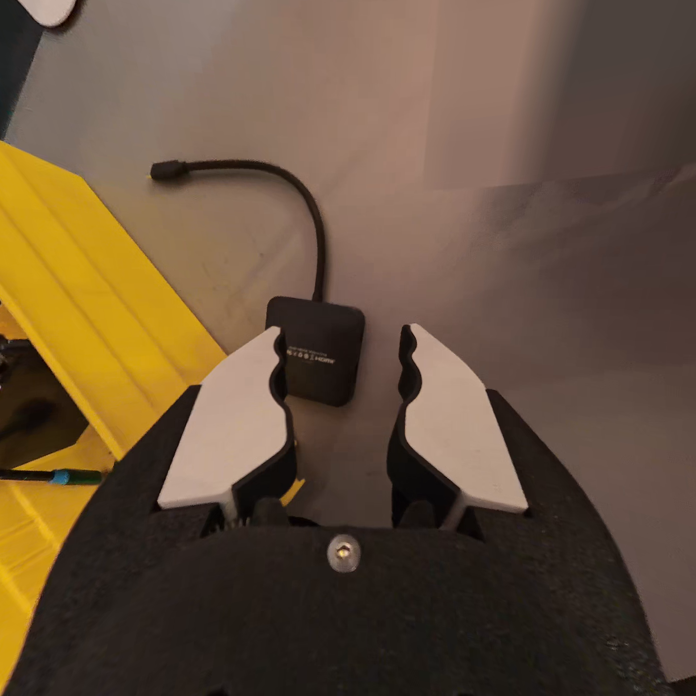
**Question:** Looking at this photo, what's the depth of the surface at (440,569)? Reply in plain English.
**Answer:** The depth is 4.7 cm.

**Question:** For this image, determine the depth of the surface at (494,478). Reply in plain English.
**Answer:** Around 6.6 cm.

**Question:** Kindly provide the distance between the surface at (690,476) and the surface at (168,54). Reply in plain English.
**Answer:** Straight line: 38.2 cm.

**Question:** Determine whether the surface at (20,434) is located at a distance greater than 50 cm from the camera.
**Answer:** nope

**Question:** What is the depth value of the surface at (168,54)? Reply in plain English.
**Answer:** 19.1 cm.

